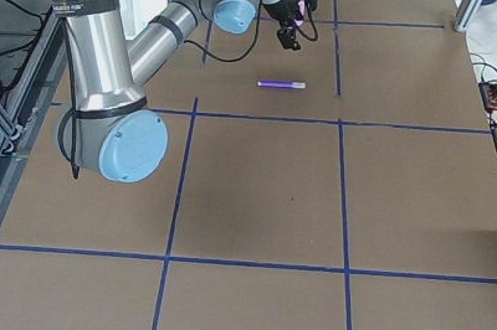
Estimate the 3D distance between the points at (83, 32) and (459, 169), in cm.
94.4
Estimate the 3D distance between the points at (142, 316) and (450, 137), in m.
0.884
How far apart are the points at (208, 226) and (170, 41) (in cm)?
43.2
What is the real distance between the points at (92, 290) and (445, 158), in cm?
90.7
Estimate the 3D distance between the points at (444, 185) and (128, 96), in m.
0.814
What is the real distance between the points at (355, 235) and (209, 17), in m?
0.590
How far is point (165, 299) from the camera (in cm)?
97.4
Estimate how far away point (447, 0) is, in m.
1.522
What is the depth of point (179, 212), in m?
1.088
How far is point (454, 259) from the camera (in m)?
1.023
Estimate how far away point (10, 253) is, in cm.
102.8
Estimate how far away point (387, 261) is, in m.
1.022
